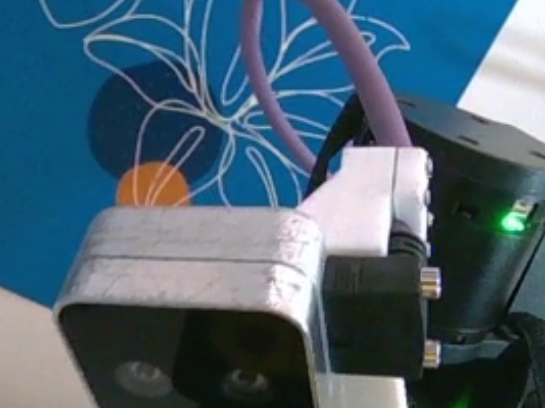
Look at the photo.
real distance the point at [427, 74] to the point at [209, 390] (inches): 22.1
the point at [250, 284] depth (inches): 4.7
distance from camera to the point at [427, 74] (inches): 26.1
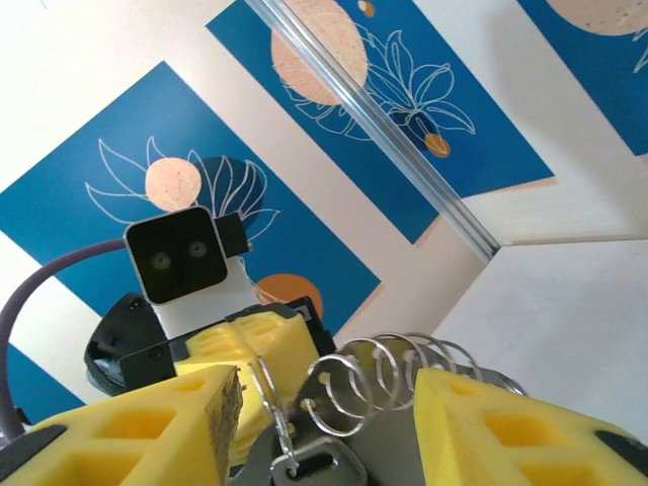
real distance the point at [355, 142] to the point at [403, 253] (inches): 10.2
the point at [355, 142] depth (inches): 33.2
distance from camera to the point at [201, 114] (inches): 30.0
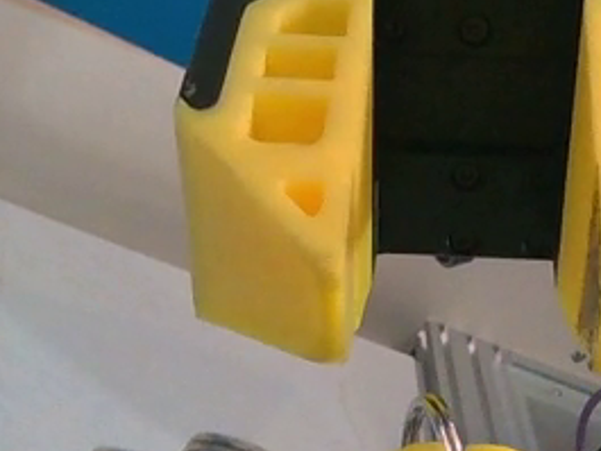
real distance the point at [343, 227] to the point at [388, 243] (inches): 3.1
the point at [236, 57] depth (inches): 5.2
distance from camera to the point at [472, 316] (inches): 32.3
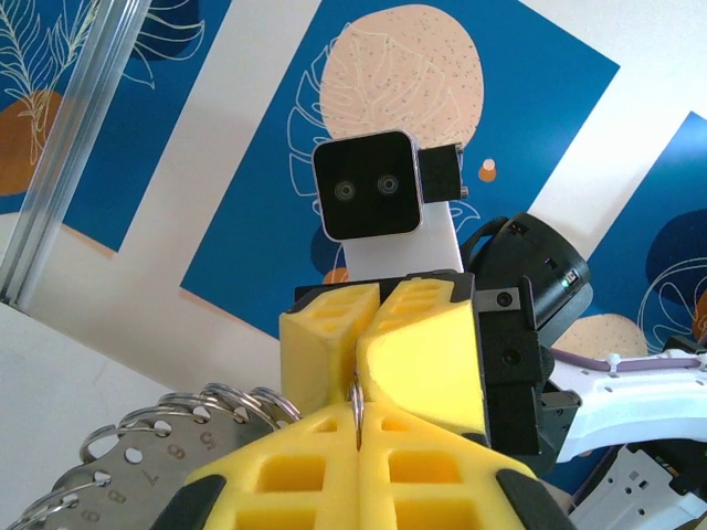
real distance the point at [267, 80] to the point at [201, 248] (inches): 10.9
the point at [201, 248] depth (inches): 27.1
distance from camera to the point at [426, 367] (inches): 3.9
